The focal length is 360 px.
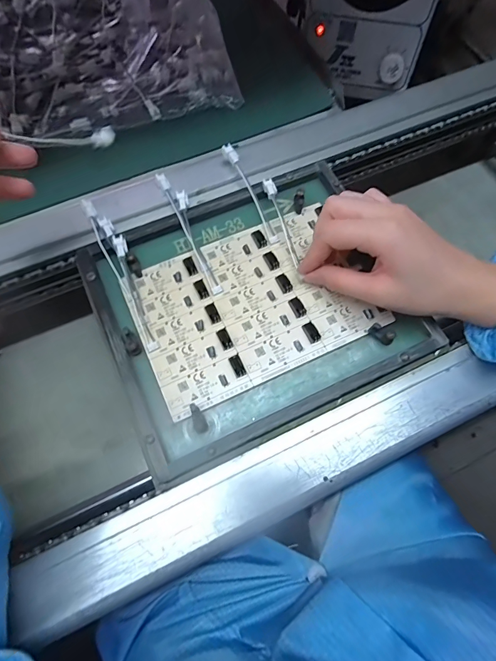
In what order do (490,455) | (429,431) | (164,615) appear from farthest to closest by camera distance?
1. (490,455)
2. (164,615)
3. (429,431)

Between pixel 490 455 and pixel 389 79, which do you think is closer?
pixel 389 79

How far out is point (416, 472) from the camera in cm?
44.6

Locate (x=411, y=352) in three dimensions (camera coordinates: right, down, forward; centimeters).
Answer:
(12.6, 1.7, 27.9)

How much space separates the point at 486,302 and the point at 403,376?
0.252 feet

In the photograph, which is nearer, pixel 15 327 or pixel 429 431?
pixel 429 431

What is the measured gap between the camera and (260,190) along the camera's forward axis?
0.33 meters

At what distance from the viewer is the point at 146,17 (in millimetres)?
372

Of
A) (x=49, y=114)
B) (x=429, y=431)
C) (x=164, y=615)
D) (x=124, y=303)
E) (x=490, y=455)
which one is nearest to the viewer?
(x=429, y=431)

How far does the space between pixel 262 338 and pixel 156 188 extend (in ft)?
0.55

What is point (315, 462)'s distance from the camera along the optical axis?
0.25 metres

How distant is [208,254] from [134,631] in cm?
41.7

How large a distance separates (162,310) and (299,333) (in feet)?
0.37

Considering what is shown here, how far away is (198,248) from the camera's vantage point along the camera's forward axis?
0.31m

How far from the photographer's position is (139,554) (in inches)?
9.05

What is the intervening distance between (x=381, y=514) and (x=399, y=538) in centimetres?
2.8

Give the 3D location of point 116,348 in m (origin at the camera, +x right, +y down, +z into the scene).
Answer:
(-0.100, 0.014, 0.276)

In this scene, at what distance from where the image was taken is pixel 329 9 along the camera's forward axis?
397 mm

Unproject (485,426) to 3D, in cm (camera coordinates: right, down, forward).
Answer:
(64.4, 26.1, 98.2)

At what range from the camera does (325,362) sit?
286 mm

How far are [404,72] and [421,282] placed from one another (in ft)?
1.10

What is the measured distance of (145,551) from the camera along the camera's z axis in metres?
0.23

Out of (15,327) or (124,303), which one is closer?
(124,303)
